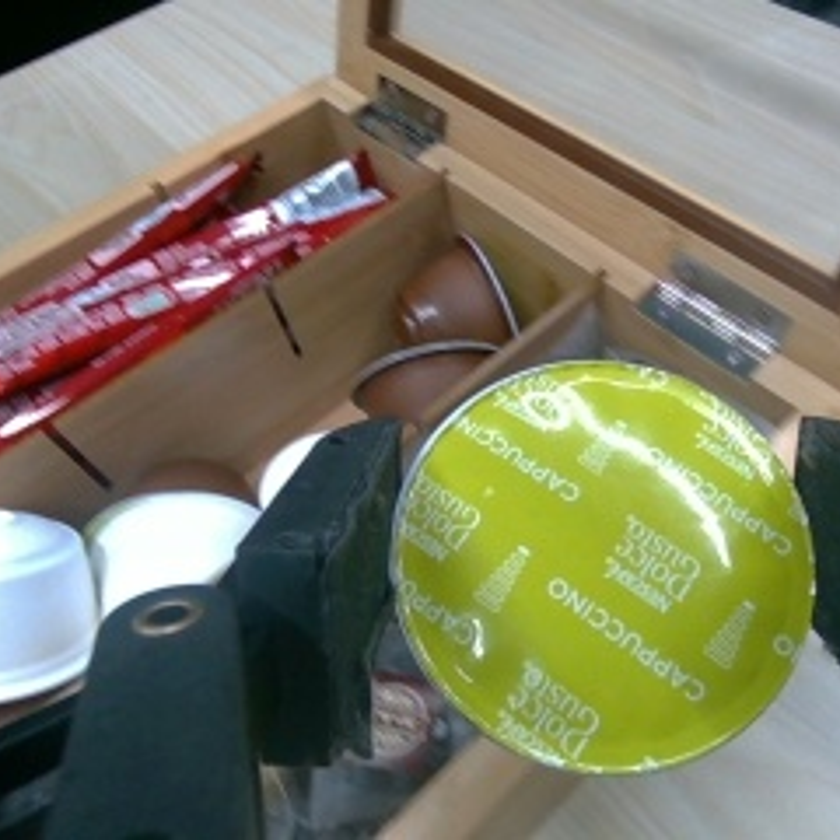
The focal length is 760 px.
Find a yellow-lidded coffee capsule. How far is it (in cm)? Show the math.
Position in the image: (607, 565)
Endpoints: (397, 567), (813, 567)
Apparent span = 813 - 397 = 416 px
True span ≈ 4.7 cm
Distance = focal length × true span / apparent span = 760 × 4.7 / 416 = 8.6 cm
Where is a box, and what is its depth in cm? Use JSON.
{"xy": [652, 278], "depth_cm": 21.6}
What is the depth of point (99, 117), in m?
0.411
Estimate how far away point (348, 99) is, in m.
0.276
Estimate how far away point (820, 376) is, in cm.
19.3
